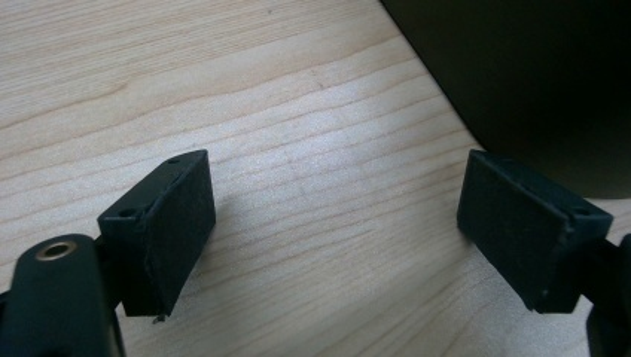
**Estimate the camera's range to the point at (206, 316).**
The depth is 3.5 in.

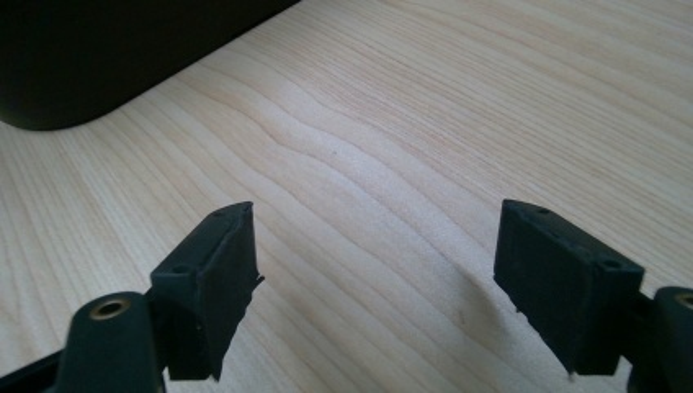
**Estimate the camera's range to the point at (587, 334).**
The depth is 2.5 in.

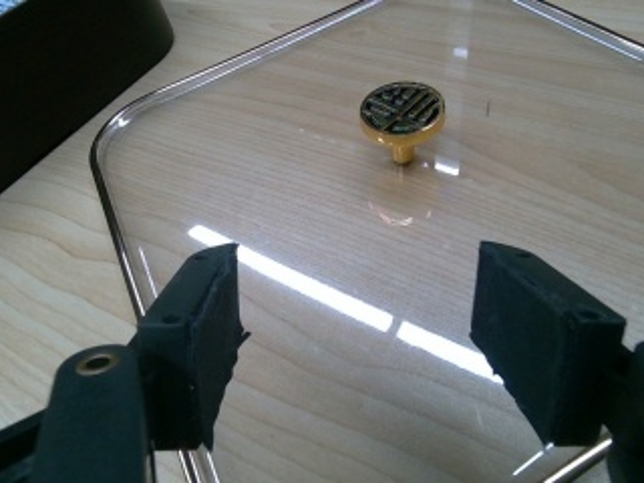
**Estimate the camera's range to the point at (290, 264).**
The depth is 6.7 in.

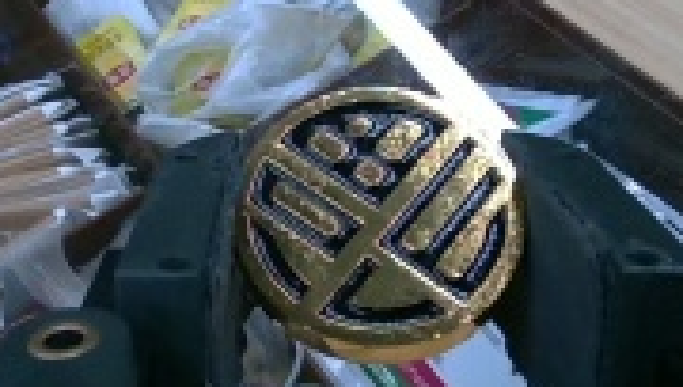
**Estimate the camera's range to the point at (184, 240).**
The depth is 3.0 in.

